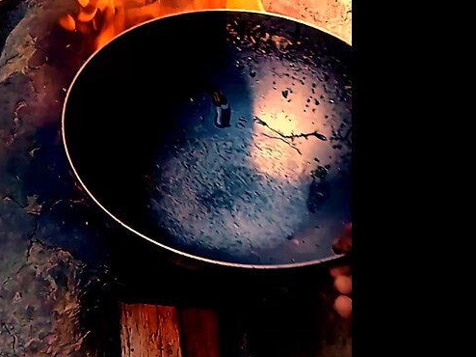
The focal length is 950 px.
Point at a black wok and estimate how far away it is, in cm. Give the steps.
Position in the image: (218, 136)
Edges: (67, 94), (349, 176)
Span in the image = √((349 − 67)² + (176 − 94)²) = 294 px
True span ≈ 28.9 cm
Distance from the camera = focal length × true span / span in the image = 950 × 28.9 / 294 = 93.4 cm
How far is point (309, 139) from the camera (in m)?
0.925
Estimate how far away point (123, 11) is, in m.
0.938
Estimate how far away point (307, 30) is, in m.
0.934
